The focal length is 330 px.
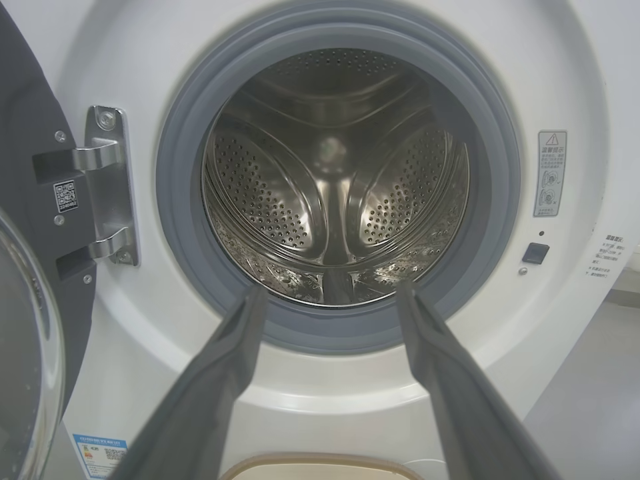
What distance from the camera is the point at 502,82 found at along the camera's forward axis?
0.236m

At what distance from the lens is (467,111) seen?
0.816 ft

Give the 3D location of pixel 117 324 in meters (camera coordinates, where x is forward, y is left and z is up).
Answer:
(0.320, 0.192, -0.080)

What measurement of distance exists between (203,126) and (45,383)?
0.184 meters

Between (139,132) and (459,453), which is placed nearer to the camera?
(459,453)

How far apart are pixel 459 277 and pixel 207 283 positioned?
248mm

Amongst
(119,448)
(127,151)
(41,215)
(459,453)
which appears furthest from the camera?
(119,448)

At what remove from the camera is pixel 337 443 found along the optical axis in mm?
417

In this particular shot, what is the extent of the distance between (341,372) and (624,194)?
333 millimetres

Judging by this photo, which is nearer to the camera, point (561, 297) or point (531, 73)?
point (531, 73)

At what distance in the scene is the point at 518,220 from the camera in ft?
0.964

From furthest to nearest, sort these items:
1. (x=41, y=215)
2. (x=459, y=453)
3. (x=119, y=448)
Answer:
1. (x=119, y=448)
2. (x=41, y=215)
3. (x=459, y=453)

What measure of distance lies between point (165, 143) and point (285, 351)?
0.783 ft

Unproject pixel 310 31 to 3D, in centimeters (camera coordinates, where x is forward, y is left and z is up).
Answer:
(22.0, 0.7, 14.4)

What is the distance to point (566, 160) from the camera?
264 mm

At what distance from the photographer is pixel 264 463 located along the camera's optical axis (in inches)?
16.15

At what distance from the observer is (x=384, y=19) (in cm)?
21.5

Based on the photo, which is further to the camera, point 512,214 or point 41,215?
point 512,214

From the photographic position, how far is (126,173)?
0.859 ft

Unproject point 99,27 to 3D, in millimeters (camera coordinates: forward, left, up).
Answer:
(211, 145, 140)

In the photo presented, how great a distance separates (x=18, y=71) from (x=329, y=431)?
0.434 meters

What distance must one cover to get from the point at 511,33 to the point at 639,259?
1414 millimetres

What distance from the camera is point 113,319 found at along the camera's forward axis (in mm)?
317
